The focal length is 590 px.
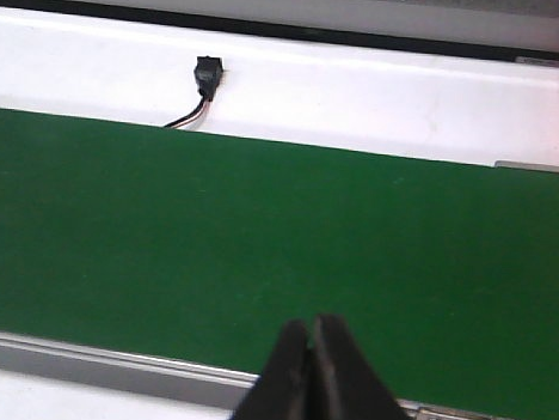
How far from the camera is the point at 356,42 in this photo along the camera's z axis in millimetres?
524

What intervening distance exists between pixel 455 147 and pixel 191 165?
0.676ft

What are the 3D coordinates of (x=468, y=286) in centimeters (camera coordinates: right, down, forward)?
(10.0, 4.0, 30.6)

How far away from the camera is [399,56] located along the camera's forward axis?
508 mm

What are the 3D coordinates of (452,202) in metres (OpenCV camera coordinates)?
(0.100, -0.004, 0.336)

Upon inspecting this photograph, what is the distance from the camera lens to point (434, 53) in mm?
508

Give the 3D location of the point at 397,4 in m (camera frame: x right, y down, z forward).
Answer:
(0.096, -0.168, 0.478)

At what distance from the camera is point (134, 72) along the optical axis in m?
0.519

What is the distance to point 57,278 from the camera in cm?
33.0

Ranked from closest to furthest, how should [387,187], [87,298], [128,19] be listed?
[87,298] → [387,187] → [128,19]

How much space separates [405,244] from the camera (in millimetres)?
324

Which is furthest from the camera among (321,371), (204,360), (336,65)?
(336,65)

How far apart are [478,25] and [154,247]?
32.5cm

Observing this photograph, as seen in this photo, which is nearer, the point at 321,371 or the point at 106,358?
the point at 321,371

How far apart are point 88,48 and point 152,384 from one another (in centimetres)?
33.3

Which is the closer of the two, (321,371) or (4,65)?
(321,371)

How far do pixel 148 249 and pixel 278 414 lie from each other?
0.267 metres

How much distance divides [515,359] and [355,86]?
27.7cm

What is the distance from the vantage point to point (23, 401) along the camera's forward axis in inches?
14.32

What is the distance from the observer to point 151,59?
20.78 inches

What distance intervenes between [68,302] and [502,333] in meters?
0.225

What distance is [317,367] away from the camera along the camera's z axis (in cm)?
9.2
